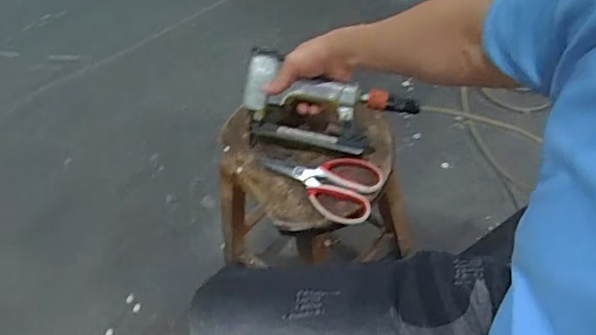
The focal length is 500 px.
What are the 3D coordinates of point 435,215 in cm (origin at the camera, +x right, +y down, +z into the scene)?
(31.3, 10.9, 114.6)

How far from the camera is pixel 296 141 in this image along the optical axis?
75.1 centimetres

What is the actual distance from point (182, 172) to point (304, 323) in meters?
0.839

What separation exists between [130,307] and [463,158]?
851 mm

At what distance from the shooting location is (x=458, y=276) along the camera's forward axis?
51.1 cm

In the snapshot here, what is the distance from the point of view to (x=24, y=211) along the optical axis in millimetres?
1347

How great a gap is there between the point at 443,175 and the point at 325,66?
61.7 centimetres

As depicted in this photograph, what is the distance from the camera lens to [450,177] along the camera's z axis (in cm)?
121.7

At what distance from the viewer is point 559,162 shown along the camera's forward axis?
320mm

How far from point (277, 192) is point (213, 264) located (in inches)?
20.64

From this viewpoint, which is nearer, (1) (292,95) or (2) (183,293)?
(1) (292,95)

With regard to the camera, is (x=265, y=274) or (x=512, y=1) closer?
(x=512, y=1)

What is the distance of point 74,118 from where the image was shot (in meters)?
1.352

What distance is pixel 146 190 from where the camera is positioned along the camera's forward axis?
1309mm

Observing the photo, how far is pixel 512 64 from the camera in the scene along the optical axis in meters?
0.403

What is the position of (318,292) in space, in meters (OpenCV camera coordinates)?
(0.022, 0.133, 0.536)

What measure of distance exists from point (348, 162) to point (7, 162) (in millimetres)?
1041

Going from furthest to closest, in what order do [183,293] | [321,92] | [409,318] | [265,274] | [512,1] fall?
[183,293] → [321,92] → [265,274] → [409,318] → [512,1]

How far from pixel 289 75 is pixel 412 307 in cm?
36.9

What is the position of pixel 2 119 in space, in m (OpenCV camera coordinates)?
(-0.788, -0.128, 1.346)

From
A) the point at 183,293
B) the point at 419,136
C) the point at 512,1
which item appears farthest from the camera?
the point at 419,136

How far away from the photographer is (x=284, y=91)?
734mm

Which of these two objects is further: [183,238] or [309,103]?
[183,238]
